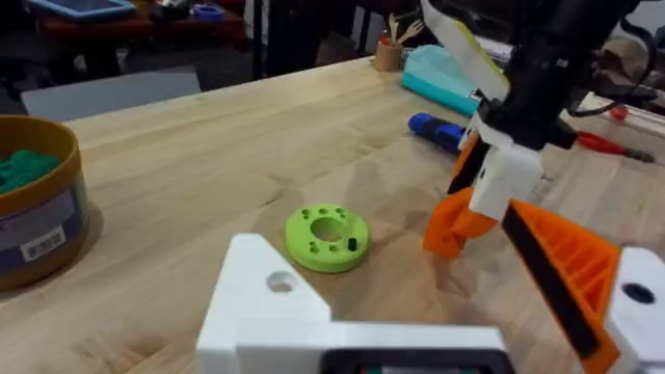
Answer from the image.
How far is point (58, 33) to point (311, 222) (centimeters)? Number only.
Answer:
109.9
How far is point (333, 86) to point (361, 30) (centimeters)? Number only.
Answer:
184.6
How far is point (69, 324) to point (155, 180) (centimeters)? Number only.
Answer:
19.2
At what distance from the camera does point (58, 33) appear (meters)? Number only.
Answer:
1.056
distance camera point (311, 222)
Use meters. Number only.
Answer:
0.393
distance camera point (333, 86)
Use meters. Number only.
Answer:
0.742
